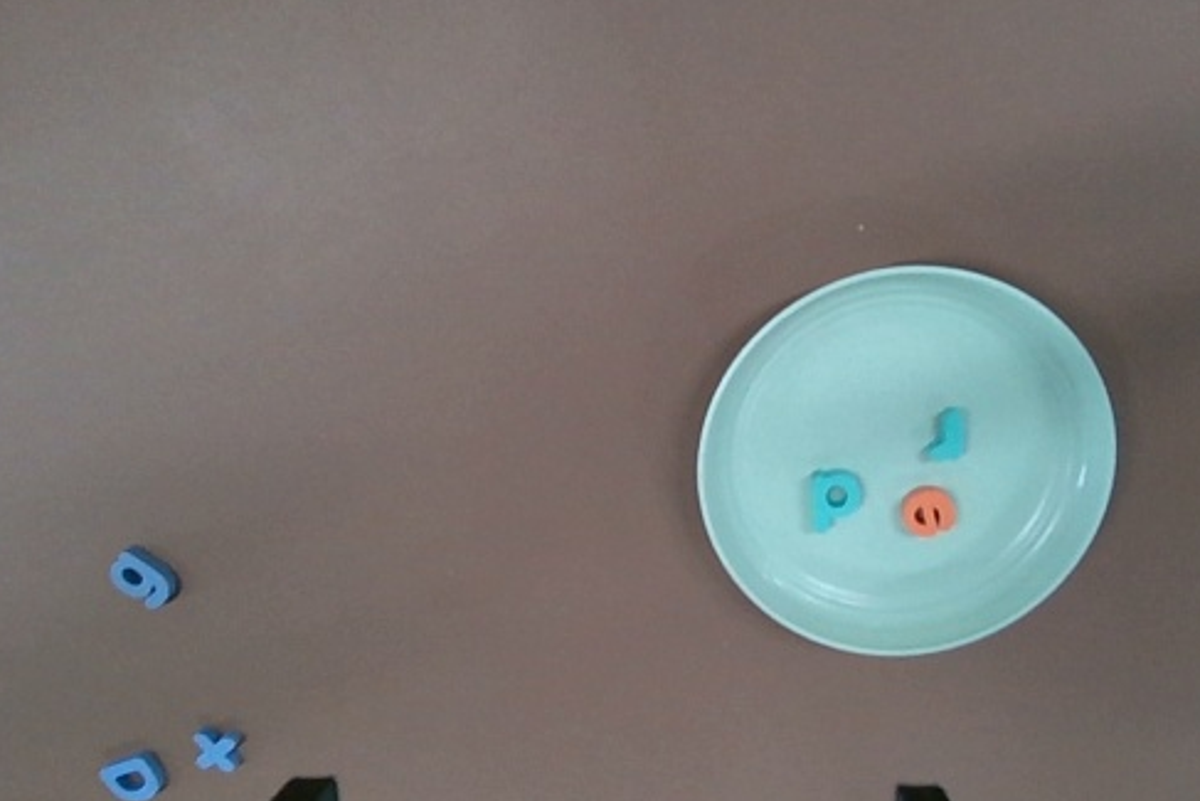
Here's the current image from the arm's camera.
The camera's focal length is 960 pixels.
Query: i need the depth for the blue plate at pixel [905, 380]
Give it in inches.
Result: 18.2
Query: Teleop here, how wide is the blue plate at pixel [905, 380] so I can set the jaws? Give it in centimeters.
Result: 19.7
